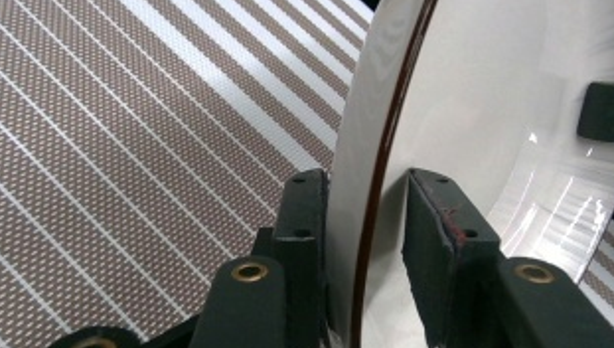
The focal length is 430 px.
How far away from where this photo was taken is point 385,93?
7.1 cm

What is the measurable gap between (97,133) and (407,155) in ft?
0.37

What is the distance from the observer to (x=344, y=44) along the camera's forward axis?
25.3cm

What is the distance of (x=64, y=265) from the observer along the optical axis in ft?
0.43

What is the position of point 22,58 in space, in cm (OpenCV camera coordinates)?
(-10.5, -4.3, 16.4)

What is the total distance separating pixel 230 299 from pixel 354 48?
21.6 centimetres

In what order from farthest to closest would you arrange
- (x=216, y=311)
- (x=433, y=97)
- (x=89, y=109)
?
(x=89, y=109), (x=433, y=97), (x=216, y=311)

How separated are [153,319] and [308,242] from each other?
7.9cm

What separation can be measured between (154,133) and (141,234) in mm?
43

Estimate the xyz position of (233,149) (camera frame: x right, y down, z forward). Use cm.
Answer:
(-3.0, -1.0, 17.8)

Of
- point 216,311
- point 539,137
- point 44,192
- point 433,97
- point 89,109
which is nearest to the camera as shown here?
point 216,311

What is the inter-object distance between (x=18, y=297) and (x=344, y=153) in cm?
10.4

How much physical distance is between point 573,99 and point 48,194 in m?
0.20

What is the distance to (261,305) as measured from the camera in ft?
0.20

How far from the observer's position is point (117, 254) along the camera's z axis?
5.42 inches

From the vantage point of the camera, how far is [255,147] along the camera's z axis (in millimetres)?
183

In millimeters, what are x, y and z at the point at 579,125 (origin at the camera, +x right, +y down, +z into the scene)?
(120, -21, 184)

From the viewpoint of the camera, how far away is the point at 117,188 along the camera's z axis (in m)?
0.15

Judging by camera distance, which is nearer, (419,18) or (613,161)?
(419,18)

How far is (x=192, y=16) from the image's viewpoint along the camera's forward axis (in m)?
0.21

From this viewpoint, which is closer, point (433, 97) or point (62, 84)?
point (433, 97)

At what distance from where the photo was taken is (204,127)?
17.9cm

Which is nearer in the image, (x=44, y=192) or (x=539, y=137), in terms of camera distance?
(x=44, y=192)
